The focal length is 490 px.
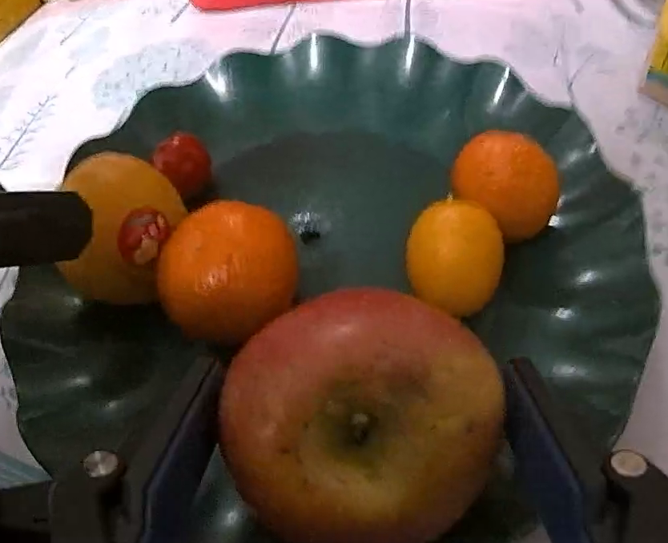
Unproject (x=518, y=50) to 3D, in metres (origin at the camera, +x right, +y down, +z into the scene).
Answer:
(0.111, -0.133, 0.259)

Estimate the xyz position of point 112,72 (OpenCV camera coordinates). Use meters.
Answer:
(-0.157, -0.136, 0.297)

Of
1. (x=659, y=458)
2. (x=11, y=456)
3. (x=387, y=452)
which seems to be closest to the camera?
(x=387, y=452)

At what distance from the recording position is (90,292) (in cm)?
15.5

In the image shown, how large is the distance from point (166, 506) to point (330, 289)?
0.106 m

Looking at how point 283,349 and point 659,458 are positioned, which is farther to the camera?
point 659,458

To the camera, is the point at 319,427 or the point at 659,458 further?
the point at 659,458

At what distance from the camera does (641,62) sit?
24.5 centimetres

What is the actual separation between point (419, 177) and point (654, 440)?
0.136 meters

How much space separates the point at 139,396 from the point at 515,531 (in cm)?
12.2

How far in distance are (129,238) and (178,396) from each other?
6.8 centimetres

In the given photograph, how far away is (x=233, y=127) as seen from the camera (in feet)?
0.742

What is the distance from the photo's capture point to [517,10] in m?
0.292

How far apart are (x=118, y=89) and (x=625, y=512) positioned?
330 mm

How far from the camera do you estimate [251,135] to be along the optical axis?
223 mm

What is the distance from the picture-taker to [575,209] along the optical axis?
16.9 centimetres

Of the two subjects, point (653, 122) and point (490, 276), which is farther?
point (653, 122)

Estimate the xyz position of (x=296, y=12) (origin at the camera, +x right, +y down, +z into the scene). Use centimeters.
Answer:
(-2.9, -18.3, 31.2)

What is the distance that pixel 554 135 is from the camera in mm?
185

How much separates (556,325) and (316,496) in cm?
10.1

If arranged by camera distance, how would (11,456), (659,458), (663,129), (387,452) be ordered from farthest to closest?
1. (663,129)
2. (11,456)
3. (659,458)
4. (387,452)

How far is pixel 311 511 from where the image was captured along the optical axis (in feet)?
0.286

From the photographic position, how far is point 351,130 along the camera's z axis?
0.218 metres
